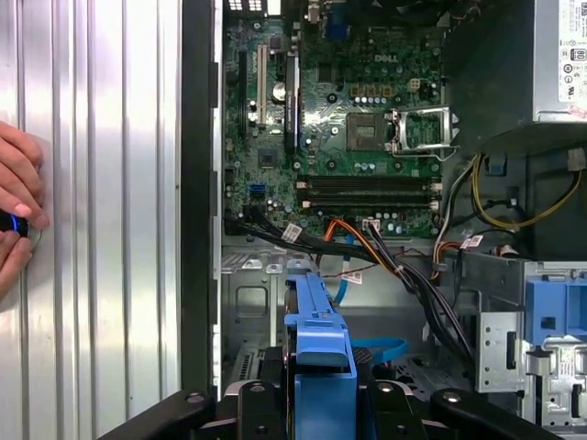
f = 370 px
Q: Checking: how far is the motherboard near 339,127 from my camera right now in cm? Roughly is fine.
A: 41 cm.
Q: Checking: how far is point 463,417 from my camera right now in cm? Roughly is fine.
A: 10 cm.
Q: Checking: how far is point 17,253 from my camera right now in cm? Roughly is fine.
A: 39 cm.
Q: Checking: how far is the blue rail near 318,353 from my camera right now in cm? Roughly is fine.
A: 12 cm.
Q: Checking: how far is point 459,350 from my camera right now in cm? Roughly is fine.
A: 31 cm.
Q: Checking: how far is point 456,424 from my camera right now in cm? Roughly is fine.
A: 10 cm.
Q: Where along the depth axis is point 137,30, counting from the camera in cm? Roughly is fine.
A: 42 cm.
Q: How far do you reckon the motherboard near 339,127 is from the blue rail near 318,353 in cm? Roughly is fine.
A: 33 cm.
